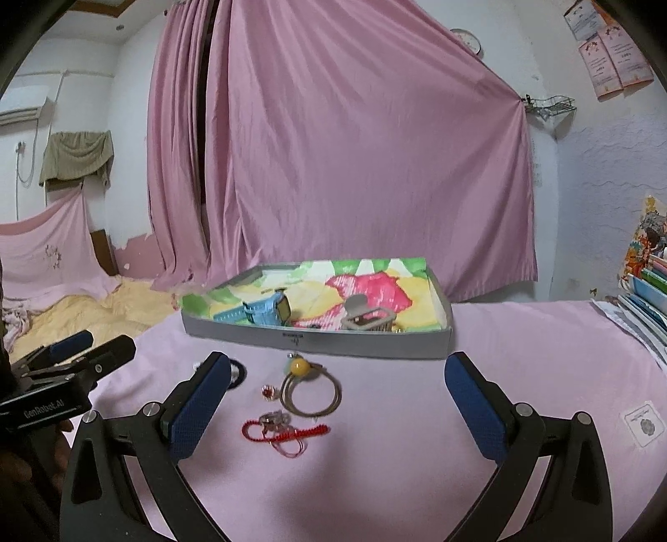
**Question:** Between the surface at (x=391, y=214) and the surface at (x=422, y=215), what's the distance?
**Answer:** About 13 cm

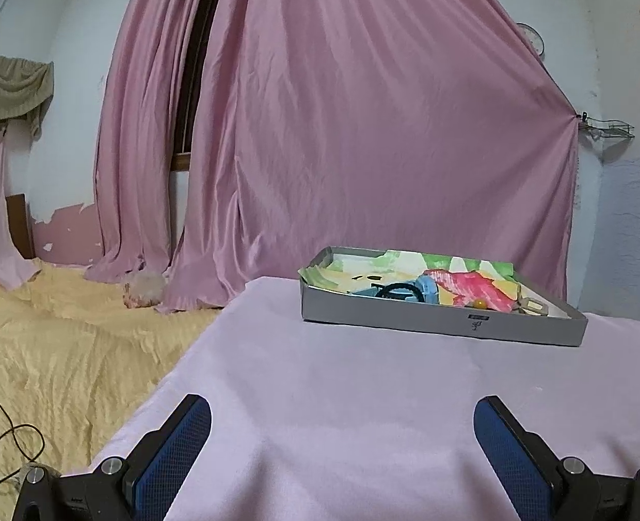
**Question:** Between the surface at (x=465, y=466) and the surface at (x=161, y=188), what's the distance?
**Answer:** About 149 cm

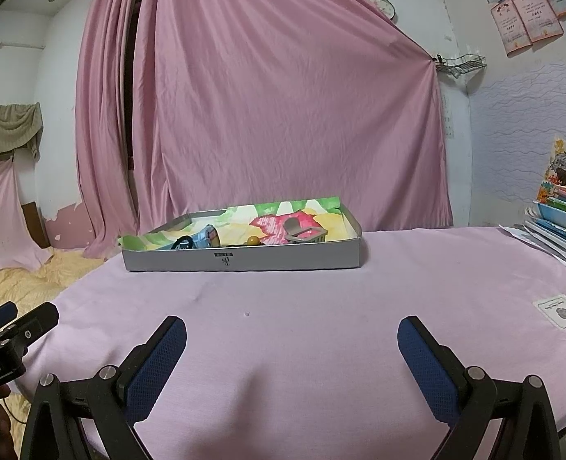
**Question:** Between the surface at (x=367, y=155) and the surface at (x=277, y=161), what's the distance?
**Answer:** About 41 cm

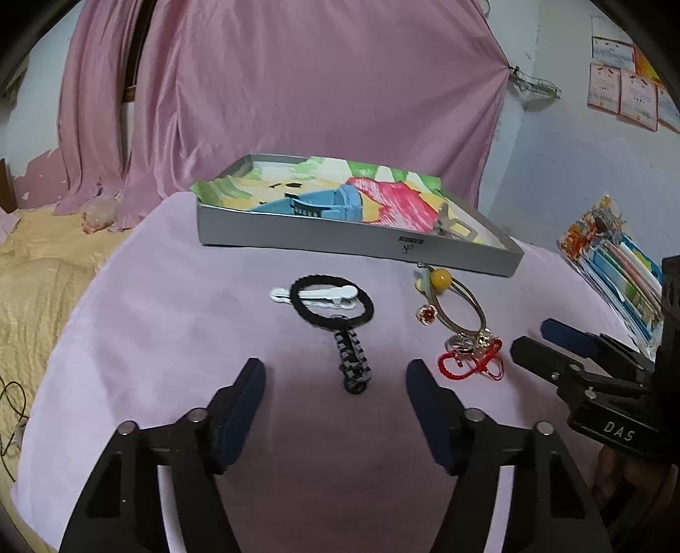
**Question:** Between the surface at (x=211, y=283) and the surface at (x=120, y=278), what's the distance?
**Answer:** About 8 cm

